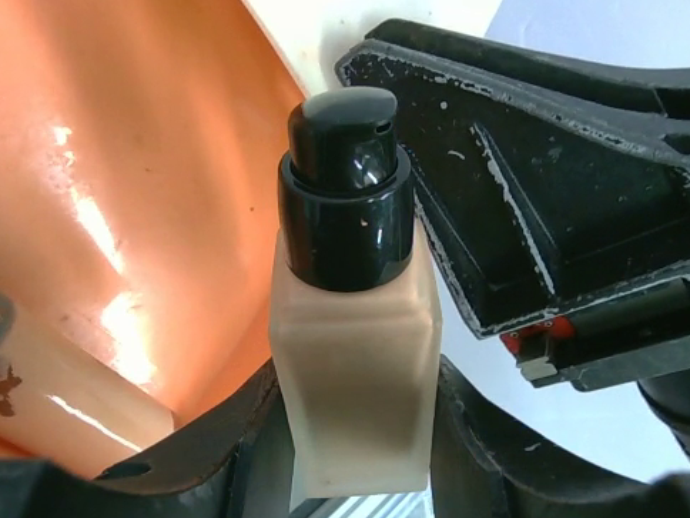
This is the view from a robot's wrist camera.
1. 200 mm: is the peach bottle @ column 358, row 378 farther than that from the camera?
No.
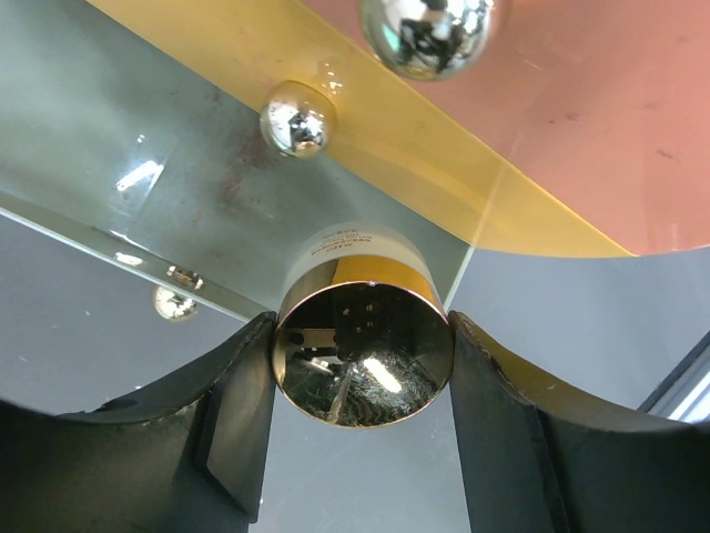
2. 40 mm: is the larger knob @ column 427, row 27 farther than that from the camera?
Yes.
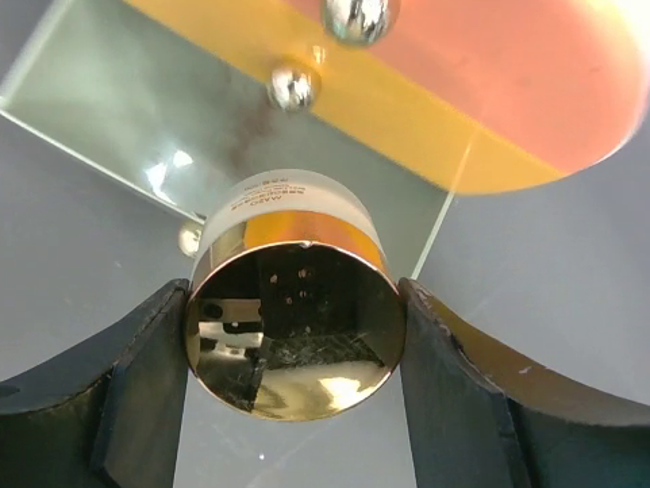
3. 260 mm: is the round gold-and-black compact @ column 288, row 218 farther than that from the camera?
No.
